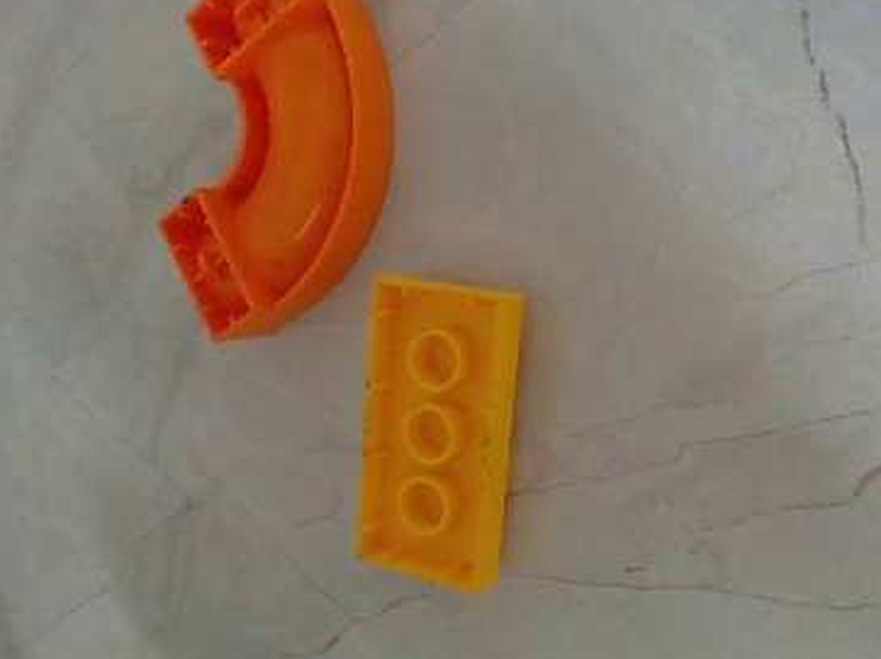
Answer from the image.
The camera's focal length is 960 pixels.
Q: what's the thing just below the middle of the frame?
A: It's a yellow toy building brick lying with its hollow underside facing up.
Q: What does the object at (441, 431) measure lengthwise in centimeters? Roughly is fine. Return JSON.
A: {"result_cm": 6}
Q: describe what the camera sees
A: A curved orange plastic piece and a yellow toy brick lie underside up on a pale grey marble-look surface with dark veins.
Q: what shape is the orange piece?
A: It's a curved arc, like a thick C-shaped bend.
